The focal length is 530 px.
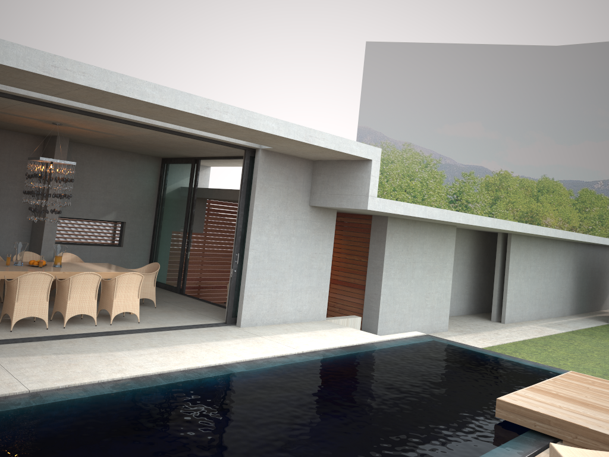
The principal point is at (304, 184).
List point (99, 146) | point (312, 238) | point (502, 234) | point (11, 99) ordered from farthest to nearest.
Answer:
point (502, 234)
point (99, 146)
point (312, 238)
point (11, 99)

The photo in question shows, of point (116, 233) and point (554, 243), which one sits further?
point (554, 243)

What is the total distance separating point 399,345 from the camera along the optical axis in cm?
941

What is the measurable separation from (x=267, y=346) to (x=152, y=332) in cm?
185

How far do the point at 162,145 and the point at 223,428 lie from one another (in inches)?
276

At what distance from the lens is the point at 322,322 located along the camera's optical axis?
35.3 ft

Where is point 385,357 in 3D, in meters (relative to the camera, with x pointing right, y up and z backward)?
(1.30, -2.77, -8.42)

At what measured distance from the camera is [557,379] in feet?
23.4

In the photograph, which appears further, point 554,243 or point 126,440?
point 554,243

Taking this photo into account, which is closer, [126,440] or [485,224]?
[126,440]

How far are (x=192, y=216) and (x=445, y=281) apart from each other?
714 cm

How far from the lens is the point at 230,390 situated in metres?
6.07

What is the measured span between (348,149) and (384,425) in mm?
4844

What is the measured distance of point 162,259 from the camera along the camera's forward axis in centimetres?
1307

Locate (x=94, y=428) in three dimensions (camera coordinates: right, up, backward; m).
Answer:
(-1.87, -2.17, -4.68)

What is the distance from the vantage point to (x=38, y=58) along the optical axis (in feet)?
18.2

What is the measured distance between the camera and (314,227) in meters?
10.8

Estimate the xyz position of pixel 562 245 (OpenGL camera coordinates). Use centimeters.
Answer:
(1025, -243, -2090)

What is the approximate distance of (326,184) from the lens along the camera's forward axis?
408 inches

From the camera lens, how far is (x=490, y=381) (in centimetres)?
766

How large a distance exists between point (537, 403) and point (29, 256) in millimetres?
9039

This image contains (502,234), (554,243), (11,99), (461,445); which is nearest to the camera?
(461,445)

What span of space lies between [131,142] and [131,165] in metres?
2.29
